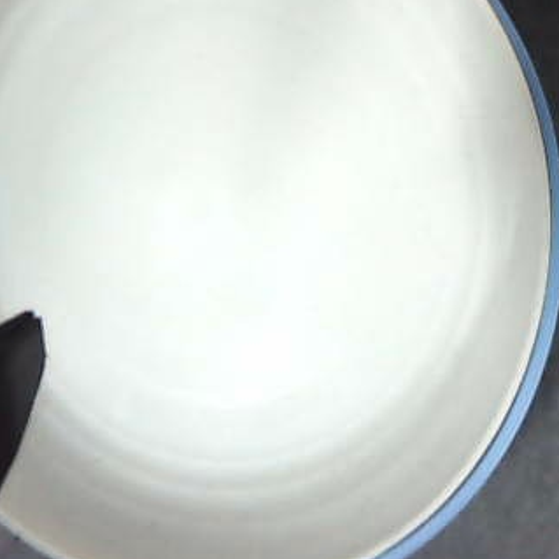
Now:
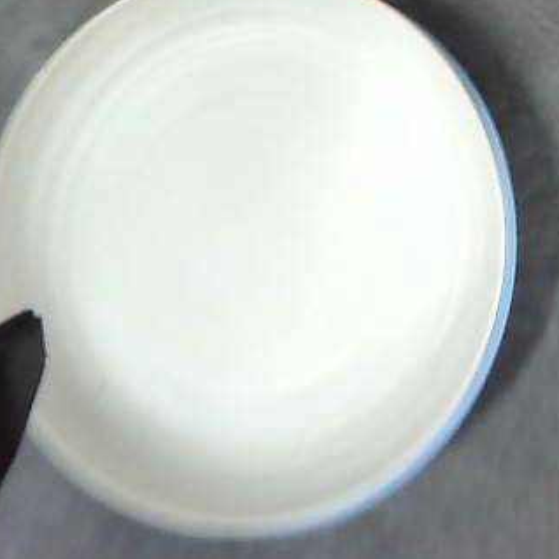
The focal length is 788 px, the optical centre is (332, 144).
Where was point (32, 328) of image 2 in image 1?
on the gripper
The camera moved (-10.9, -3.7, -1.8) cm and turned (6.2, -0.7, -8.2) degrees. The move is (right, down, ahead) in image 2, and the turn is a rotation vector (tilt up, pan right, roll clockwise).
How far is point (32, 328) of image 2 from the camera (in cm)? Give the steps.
In image 1: it moves with the camera, so can't triangulate
Estimated depth ≈ 12.1 cm
